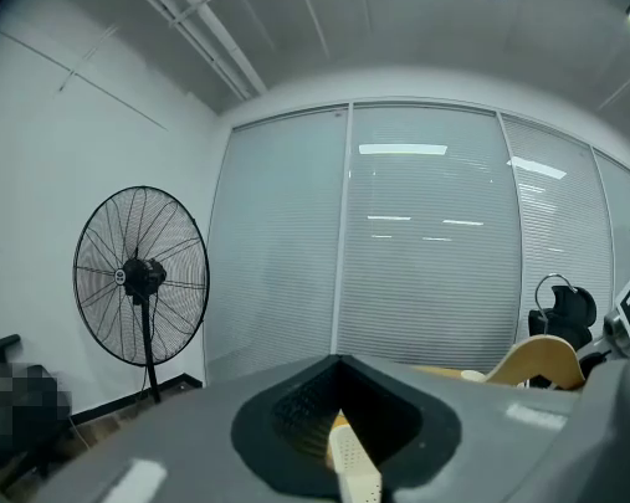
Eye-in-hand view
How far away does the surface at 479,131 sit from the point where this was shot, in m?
0.822 m
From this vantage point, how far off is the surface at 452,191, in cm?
85.6 cm
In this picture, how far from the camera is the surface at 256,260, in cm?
119.0 cm
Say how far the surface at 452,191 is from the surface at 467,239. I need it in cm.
27.7 cm
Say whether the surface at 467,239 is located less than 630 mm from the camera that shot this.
nope
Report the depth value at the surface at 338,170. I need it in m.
1.083 m
